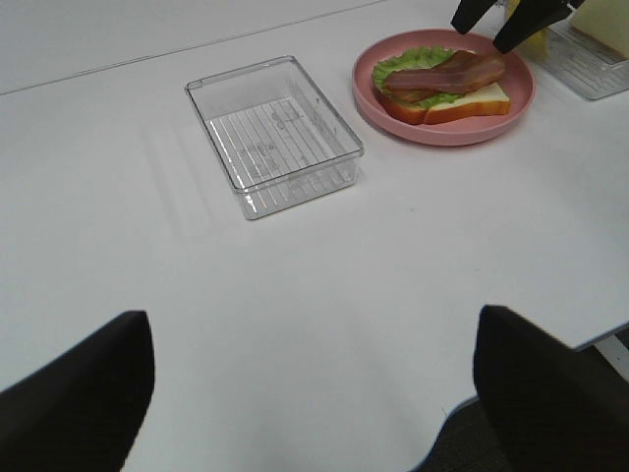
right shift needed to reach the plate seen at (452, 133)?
Yes.
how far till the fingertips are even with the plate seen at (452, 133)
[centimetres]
40.9 centimetres.
